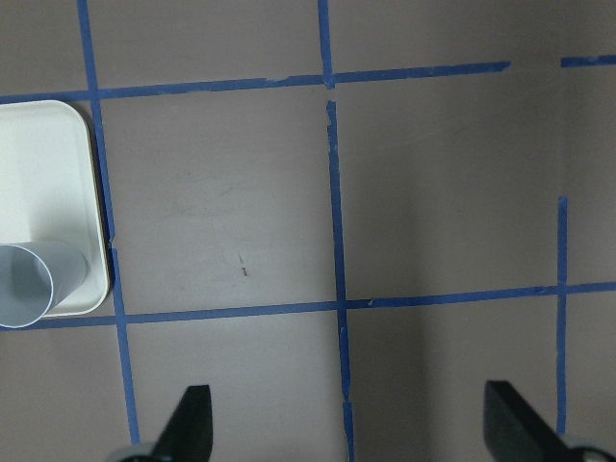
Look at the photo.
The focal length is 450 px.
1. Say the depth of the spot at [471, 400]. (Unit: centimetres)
Roughly 50.5 centimetres.
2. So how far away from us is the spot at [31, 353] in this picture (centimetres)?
49.3 centimetres from the camera.
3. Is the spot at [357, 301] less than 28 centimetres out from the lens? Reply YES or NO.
NO
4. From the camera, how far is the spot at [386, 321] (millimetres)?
492 millimetres.
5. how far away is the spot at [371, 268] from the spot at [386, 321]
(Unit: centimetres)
My estimate is 6.3 centimetres.
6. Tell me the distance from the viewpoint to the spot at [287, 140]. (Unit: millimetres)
Looks like 464 millimetres.
